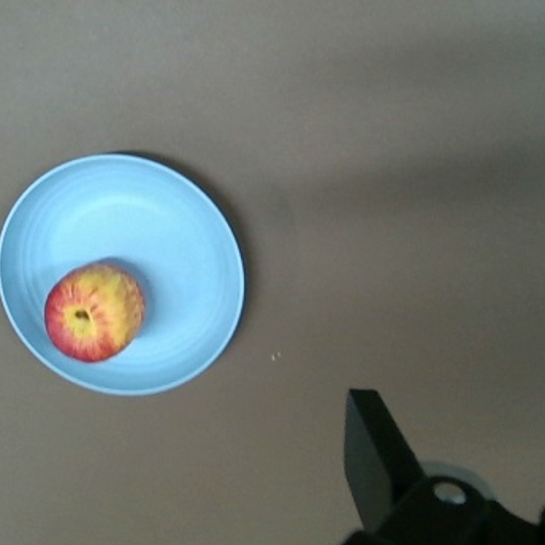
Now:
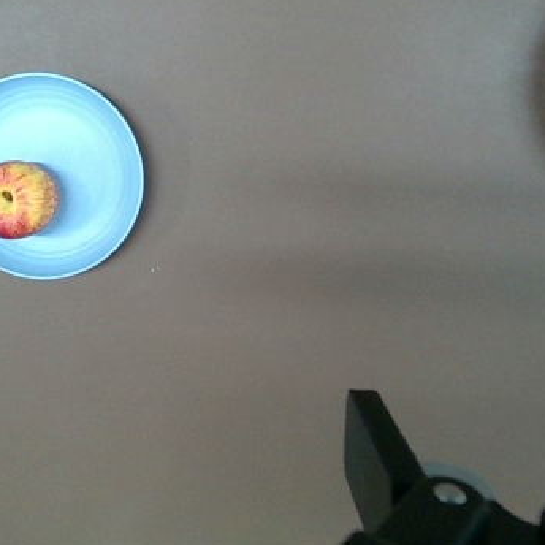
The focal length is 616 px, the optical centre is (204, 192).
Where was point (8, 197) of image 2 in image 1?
[84, 317]
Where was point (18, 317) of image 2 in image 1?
[128, 431]
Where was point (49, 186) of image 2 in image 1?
[130, 291]
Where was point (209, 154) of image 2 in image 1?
[318, 208]
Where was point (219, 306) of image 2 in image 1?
hidden
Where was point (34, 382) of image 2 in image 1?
[161, 499]
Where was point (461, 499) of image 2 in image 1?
on the gripper
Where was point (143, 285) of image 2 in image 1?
[266, 377]
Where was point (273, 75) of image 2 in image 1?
[383, 93]
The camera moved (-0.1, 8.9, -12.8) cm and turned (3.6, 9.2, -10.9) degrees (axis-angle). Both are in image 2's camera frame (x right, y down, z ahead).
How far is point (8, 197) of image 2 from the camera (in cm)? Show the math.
In image 1: (84, 317)
Lens distortion: small
With the camera's turn undone = (84, 317) rotated by (-3.6, -9.2, 10.9) degrees = (-52, 328)
Disparity in y = 328 - 197 = 131 px
Pixels from centre = 328 - 192 = 136 px
Depth = (focal length * move down - pixels from centre * move ahead) / disparity = (616 * 8.9 - 136 * (-12.8)) / 131 = (5482.4 - (-1740.8)) / 131 = 7223.2 / 131 = 55.1 cm
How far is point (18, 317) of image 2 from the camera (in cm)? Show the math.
In image 1: (128, 431)
Lens distortion: small
With the camera's turn undone = (128, 431) rotated by (-3.6, -9.2, 10.9) degrees = (-30, 457)
Disparity in y = 457 - 317 = 140 px
Pixels from centre = 457 - 192 = 265 px
Depth = (focal length * move down - pixels from centre * move ahead) / disparity = (616 * 8.9 - 265 * (-12.8)) / 140 = (5482.4 - (-3392)) / 140 = 8874.4 / 140 = 63.4 cm
